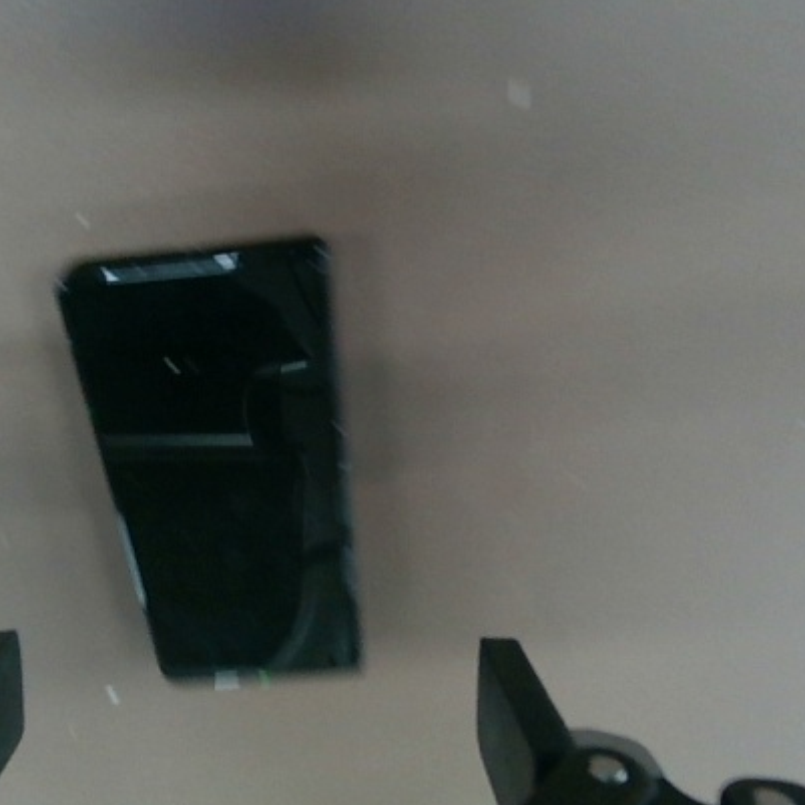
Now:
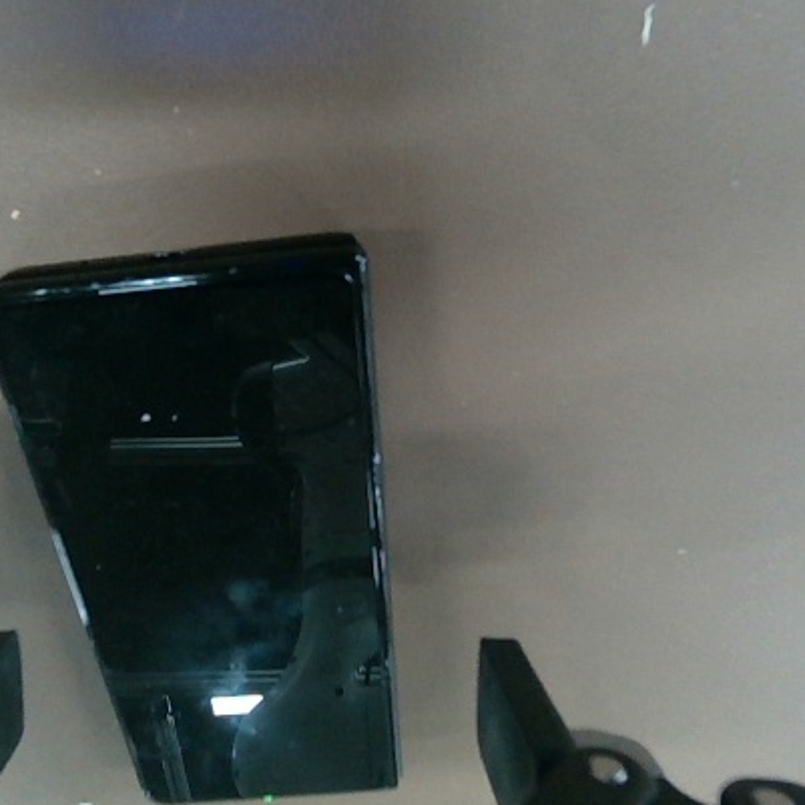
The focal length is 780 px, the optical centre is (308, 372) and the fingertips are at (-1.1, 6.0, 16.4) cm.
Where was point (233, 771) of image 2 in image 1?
[235, 662]
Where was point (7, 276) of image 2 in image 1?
[71, 261]
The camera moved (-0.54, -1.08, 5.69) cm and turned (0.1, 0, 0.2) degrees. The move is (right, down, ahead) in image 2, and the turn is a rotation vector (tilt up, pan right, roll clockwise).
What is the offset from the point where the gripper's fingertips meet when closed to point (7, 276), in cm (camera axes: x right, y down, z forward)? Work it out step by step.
In image 1: (71, 261)
Lens distortion: small
Corrected for the turn = (71, 261) rotated by (-0.1, 0, -0.2) degrees = (71, 263)
Disparity in x = 71 - 7 = 64 px
Pixels from centre = 71 - 308 = -237 px
Depth = (focal length · move right - pixels from centre · move ahead) / disparity = (780 · (-0.54) - (-237) · 5.69) / 64 = (-421.2 - (-1348.53)) / 64 = 927.33 / 64 = 14.5 cm
Right of the camera = (x - centre x) · depth / focal length = (7 - 308) · 14.5 / 780 = -5.6 cm
Down from the camera = (y - centre y) · depth / focal length = (276 - 372) · 14.5 / 780 = -1.8 cm
From the fingertips = (right, down, depth) - fingertips = (-5.6, -1.8, 14.5) - (-1.1, 6.0, 16.4) = (-4.5, -7.8, -1.9) cm
Between the fingers? no
